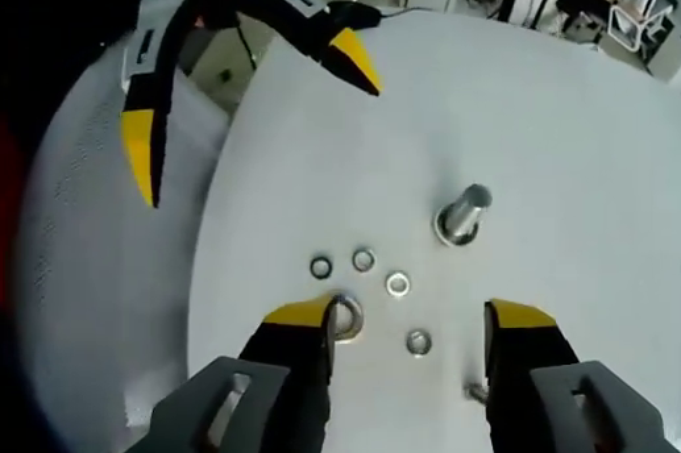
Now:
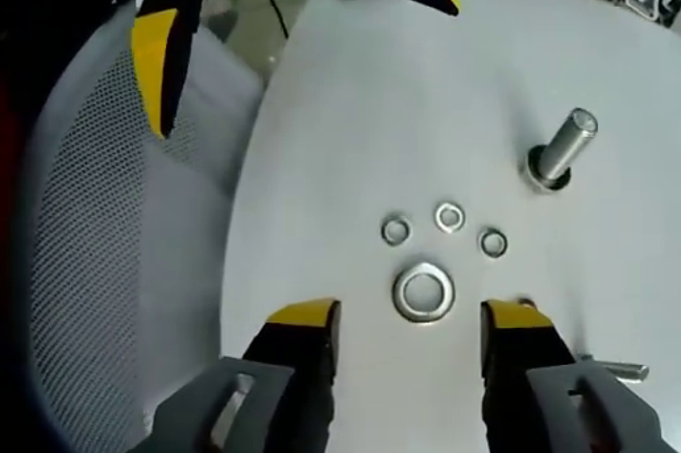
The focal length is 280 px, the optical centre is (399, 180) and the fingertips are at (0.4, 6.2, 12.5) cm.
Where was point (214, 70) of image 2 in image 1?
[187, 112]
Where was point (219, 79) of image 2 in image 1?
[192, 120]
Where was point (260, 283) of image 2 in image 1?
[220, 299]
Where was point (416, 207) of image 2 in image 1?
[338, 249]
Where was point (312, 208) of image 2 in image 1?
[260, 241]
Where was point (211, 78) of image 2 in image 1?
[185, 119]
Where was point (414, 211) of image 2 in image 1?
[336, 253]
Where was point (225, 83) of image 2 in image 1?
[197, 123]
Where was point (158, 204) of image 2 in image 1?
[140, 221]
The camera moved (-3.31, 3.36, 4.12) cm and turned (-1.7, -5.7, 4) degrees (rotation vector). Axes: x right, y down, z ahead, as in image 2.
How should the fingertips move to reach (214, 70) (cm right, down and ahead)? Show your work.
Match in image 1: (187, 112)
Lens distortion: too large to triangulate
Depth by eye ~ 19.1 cm
Right of the camera ~ -16.1 cm
Down from the camera ~ -9.6 cm
From the fingertips = (right, down, depth) - fingertips = (-16.1, -9.6, 19.1) - (0.4, 6.2, 12.5) = (-16.5, -15.8, 6.6) cm
Between the fingers? no
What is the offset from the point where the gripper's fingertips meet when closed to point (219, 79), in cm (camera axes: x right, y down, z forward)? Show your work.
Match in image 1: (192, 120)
Lens distortion: too large to triangulate
Depth by eye ~ 19.8 cm
Right of the camera ~ -15.9 cm
Down from the camera ~ -8.9 cm
From the fingertips = (right, down, depth) - fingertips = (-15.9, -8.9, 19.8) - (0.4, 6.2, 12.5) = (-16.3, -15.1, 7.3) cm
Between the fingers? no
